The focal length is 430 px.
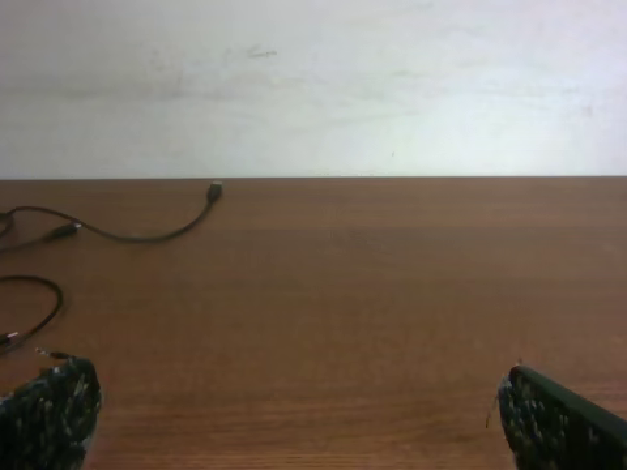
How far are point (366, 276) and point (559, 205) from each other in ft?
1.029

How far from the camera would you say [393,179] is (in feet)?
2.044

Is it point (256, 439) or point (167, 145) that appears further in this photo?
point (167, 145)

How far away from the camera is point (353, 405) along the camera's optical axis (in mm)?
290

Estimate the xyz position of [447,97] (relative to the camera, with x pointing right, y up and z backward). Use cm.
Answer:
(18.2, 18.7, -57.7)

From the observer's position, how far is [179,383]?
0.998 ft

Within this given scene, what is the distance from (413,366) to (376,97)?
38.2 centimetres

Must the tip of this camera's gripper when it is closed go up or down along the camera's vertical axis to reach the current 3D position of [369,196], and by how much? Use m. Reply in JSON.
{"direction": "up", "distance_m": 0.085}

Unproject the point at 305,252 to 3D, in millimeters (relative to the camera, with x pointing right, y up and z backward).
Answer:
(-9, -19, -453)

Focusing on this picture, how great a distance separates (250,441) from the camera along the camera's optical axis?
10.47 inches

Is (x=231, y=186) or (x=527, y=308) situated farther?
(x=231, y=186)

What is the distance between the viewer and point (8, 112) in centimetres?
57.1

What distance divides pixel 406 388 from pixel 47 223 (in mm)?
448

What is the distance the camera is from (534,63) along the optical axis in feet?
1.828

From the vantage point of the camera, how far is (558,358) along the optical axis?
1.077 ft

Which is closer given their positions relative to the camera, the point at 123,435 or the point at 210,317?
the point at 123,435

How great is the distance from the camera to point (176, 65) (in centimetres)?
54.8

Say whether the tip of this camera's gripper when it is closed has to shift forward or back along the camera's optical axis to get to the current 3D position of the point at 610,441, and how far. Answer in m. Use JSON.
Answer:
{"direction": "back", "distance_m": 0.029}

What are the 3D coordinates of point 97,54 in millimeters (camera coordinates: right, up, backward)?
(-277, 232, -537)

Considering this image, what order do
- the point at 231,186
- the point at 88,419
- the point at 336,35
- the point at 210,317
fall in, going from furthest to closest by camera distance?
the point at 231,186
the point at 336,35
the point at 210,317
the point at 88,419

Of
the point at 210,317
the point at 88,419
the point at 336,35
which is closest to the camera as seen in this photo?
the point at 88,419

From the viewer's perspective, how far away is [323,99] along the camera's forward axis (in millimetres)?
575

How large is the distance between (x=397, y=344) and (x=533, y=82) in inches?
17.17

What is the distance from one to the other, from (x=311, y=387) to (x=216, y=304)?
124 millimetres

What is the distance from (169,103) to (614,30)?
58.6 centimetres

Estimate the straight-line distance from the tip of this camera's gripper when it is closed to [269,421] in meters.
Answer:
0.206

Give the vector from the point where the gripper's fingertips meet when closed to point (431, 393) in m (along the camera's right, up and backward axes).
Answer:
(0.085, -0.078, -0.204)
